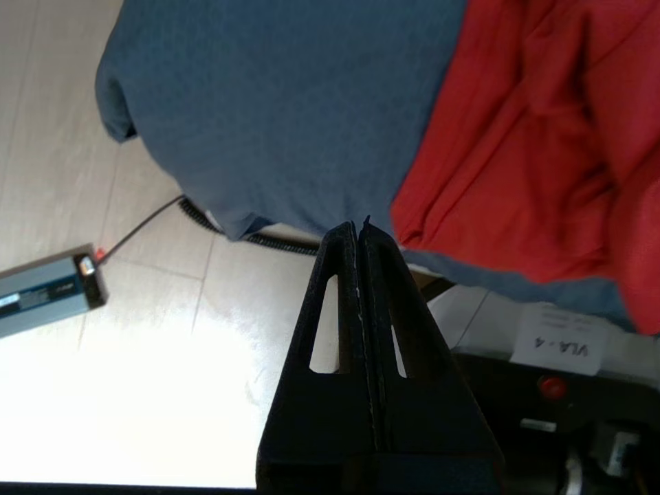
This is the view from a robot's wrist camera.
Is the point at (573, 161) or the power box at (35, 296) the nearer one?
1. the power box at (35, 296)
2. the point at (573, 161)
2
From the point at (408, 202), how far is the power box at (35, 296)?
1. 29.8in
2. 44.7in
1
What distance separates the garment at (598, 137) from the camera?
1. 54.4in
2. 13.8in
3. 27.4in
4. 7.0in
4
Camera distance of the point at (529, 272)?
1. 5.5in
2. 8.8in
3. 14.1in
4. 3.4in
2
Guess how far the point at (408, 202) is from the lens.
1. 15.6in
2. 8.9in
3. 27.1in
2
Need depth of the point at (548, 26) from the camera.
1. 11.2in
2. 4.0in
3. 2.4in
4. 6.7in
4
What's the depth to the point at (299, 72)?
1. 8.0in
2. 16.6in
1
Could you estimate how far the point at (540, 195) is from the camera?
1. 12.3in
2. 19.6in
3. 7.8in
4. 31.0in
3
